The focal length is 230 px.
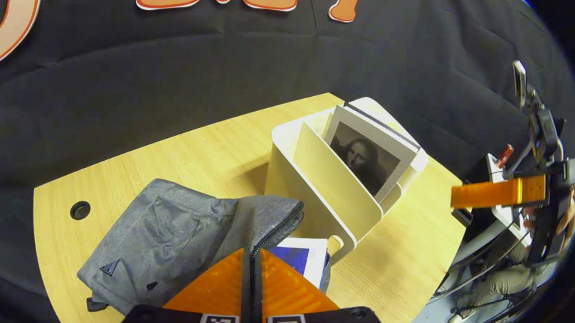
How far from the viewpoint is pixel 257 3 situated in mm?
390

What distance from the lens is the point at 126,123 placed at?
0.421 meters

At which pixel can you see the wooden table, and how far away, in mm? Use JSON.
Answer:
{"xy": [191, 163], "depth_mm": 514}

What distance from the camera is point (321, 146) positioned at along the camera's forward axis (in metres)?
0.425

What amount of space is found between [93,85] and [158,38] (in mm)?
165

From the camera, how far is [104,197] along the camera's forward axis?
380 millimetres

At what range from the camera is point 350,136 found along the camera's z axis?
408 millimetres

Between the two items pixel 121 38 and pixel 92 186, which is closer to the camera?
pixel 121 38

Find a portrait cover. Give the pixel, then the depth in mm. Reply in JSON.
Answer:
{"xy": [367, 157], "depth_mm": 399}

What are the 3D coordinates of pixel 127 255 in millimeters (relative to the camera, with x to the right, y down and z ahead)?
(-269, 191, 290)

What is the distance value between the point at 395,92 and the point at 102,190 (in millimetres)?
1403

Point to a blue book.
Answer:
[302, 257]

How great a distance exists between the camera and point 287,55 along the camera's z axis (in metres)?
0.607

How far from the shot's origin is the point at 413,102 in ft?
3.751

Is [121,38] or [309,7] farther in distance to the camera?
[309,7]

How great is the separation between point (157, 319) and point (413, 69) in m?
1.342

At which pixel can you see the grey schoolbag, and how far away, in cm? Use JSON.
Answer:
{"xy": [162, 239], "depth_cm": 33.6}

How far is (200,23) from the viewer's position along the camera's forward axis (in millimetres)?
353

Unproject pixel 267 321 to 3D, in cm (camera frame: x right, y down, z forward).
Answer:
(-0.4, 6.9, 6.6)

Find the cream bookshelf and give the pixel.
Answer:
(322, 193)

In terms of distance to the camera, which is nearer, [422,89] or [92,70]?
[92,70]

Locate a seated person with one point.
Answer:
[570,218]

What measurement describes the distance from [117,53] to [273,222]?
1.379 ft
